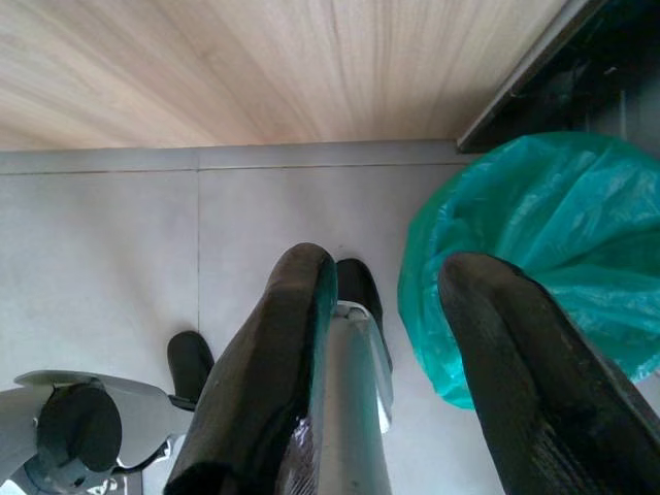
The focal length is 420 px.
the surface at 578,344 or the surface at 53,249 in front: the surface at 578,344
distance between the surface at 186,225 and the surface at 578,344: 68.2 cm
distance the surface at 561,347 to the surface at 553,317: 0.6 cm
the surface at 44,474 to the surface at 561,347 depth separation: 23.7 cm
deeper object, the surface at 186,225 vs the surface at 553,317: the surface at 186,225
measured depth of the surface at 581,287: 37.5 cm
